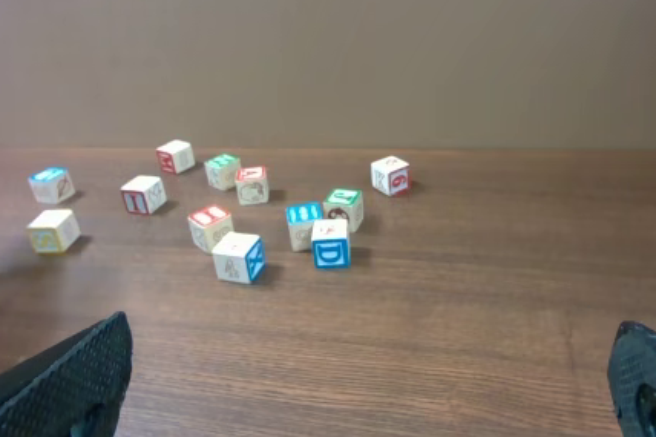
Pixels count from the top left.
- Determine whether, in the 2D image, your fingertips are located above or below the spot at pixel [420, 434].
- above
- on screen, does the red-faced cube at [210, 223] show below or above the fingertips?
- above
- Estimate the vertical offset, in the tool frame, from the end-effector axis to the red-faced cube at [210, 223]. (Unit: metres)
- 0.159 metres down
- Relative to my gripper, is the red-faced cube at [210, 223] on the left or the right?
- left
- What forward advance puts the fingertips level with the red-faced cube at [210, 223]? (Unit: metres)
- 0.303 metres
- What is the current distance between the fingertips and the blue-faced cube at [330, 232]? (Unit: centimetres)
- 31.9 centimetres
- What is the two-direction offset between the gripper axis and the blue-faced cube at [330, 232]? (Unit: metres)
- 0.036 metres to the left and 0.152 metres down
